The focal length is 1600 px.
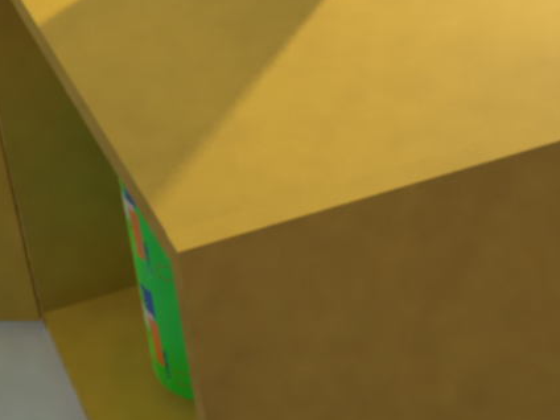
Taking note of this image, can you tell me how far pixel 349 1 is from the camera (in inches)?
22.57

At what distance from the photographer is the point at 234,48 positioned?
551 millimetres

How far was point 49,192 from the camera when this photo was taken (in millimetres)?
830

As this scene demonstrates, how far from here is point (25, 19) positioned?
611mm
